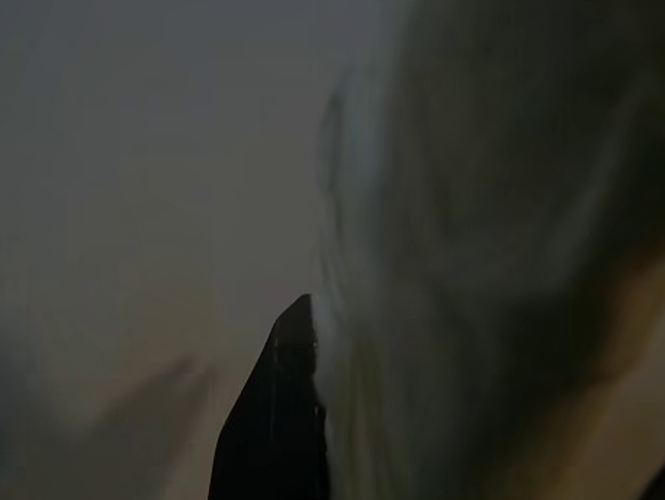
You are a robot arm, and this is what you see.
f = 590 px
Measured in 3D, the distance from the point at (230,494) to the point at (246,403) is 0.5 in.
The distance between the lens and the point at (246,403) is 3.1 in.
In this image, the depth of the point at (259,381) is roughly 3.1 in.
The distance between the lens and the point at (285,468) is 2.7 in.
